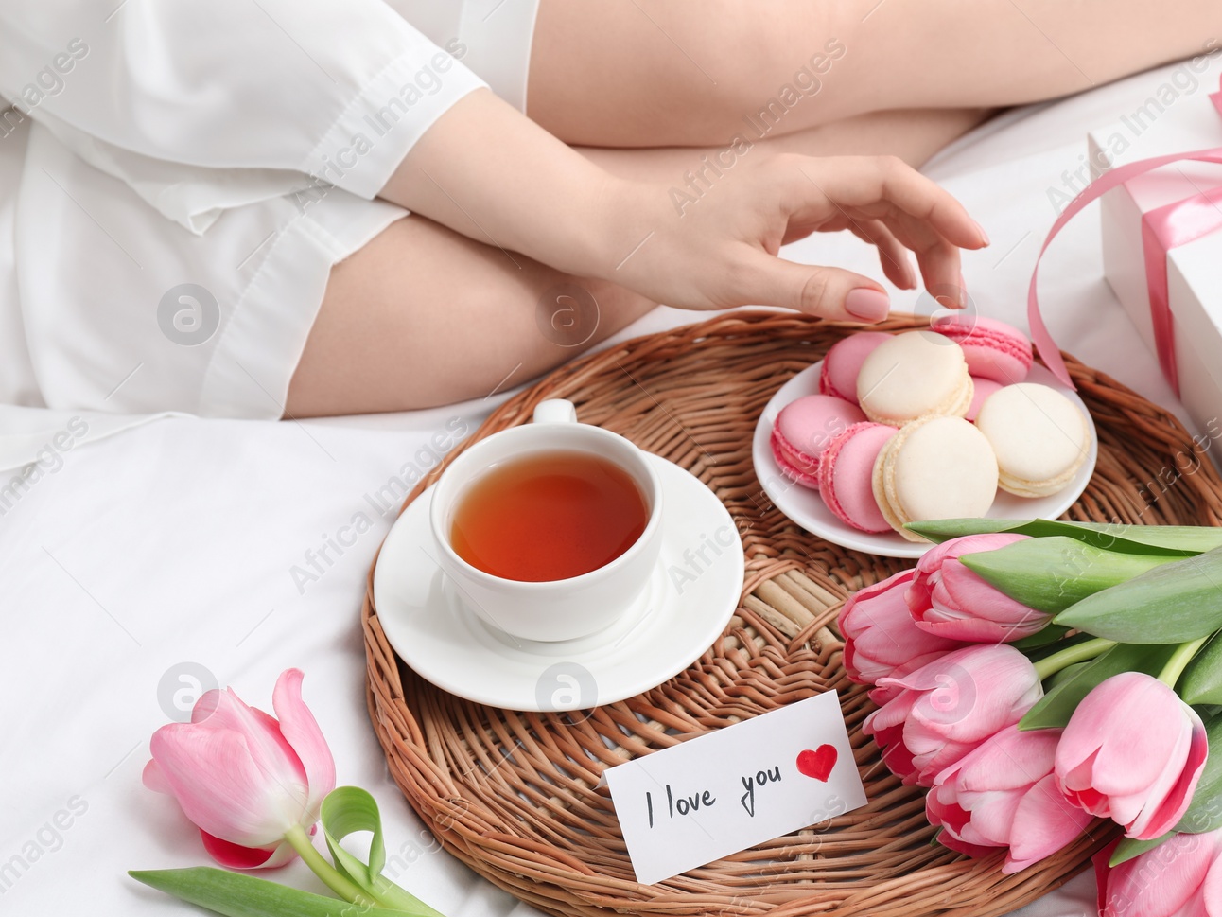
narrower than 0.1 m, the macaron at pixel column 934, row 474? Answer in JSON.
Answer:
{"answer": true}
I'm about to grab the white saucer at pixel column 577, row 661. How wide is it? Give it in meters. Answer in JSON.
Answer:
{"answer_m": 0.142}
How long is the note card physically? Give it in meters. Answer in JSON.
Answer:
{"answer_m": 0.093}
